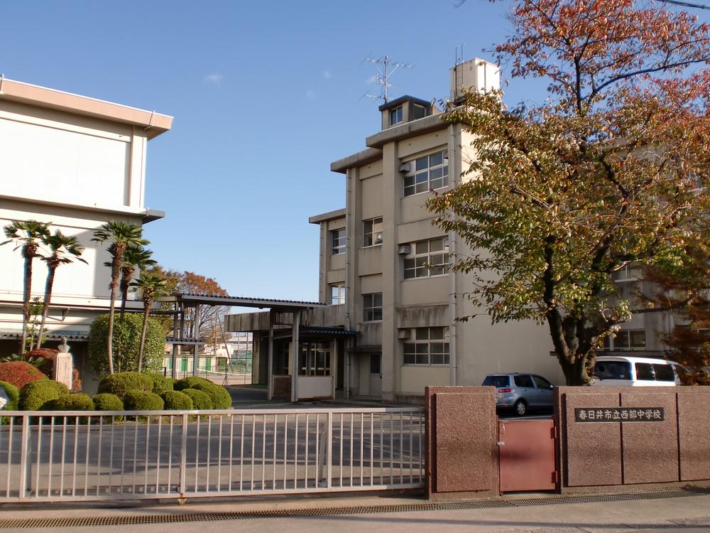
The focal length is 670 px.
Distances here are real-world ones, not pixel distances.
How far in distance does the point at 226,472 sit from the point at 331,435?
2.38 meters

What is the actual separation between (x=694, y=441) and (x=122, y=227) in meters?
20.3

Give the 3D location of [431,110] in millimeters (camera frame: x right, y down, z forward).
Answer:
(3737, -7630, 33000)

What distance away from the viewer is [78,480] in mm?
9086

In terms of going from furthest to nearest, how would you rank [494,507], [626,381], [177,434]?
[626,381]
[177,434]
[494,507]

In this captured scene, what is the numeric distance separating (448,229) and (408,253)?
17.8 m

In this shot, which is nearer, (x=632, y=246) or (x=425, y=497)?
(x=425, y=497)

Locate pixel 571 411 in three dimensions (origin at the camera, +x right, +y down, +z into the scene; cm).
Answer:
(299, 201, 932)

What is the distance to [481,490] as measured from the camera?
28.9 ft

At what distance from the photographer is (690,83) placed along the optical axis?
12.0m

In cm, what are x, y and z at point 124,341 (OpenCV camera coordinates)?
(-870, 283, 2544)

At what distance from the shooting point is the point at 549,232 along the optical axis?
1022 centimetres

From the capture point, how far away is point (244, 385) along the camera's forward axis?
43250 millimetres

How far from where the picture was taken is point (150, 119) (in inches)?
1264

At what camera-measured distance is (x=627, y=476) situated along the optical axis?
9469 millimetres

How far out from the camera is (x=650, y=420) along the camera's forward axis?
31.9 ft

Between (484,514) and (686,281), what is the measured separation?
841cm

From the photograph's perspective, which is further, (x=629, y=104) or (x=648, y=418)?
(x=629, y=104)

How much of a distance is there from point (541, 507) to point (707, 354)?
9.45m

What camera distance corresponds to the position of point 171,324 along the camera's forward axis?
54.5m

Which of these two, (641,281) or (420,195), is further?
(420,195)

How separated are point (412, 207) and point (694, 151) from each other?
734 inches

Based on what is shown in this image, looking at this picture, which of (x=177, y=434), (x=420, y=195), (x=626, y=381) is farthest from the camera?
(x=420, y=195)
